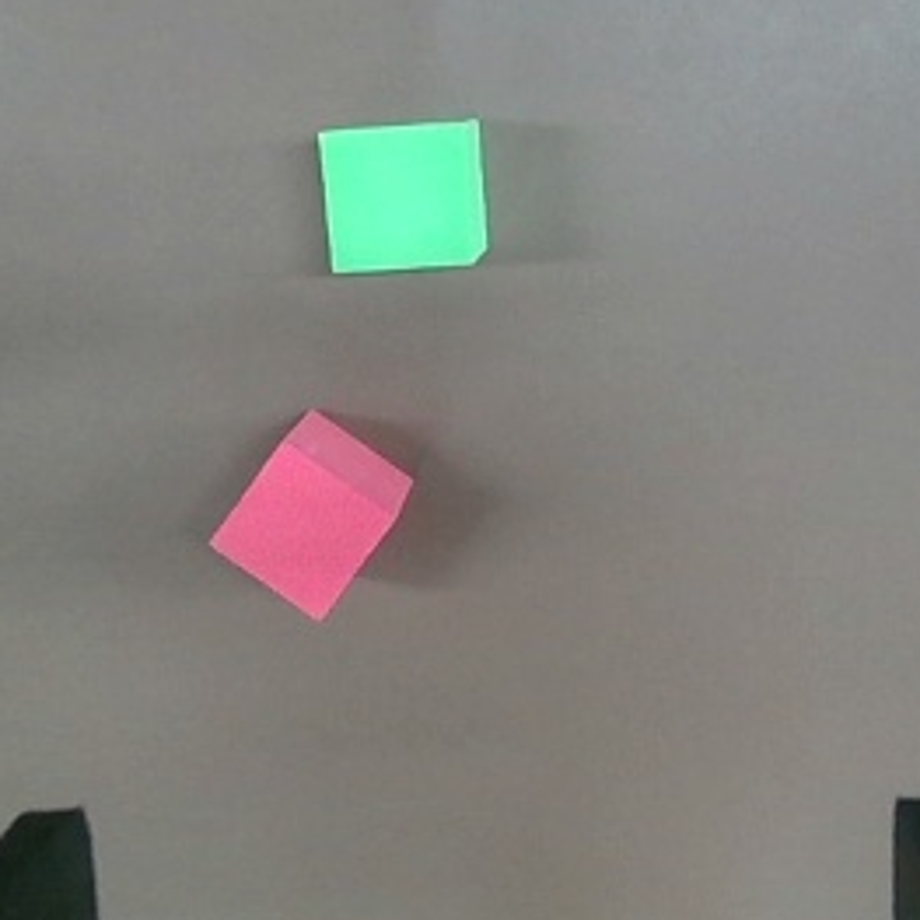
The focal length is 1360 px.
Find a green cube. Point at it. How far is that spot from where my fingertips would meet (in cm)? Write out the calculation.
Where the fingertips would meet: pixel (496, 827), depth: about 16.4 cm
Green cube: pixel (404, 187), depth: about 56.7 cm
Forward = object depth - fingertip depth = 56.7 - 16.4 = 40.3 cm
Right of the fingertips: about -6.5 cm
Down from the fingertips: about -12.1 cm
Straight-line distance = sqrt(forward^2 + right^2 + down^2) = sqrt(40.3^2 + (-6.5)^2 + (-12.1)^2) = 42.6 cm
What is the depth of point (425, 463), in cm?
64.7
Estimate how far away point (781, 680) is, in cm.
66.2
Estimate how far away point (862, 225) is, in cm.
62.3
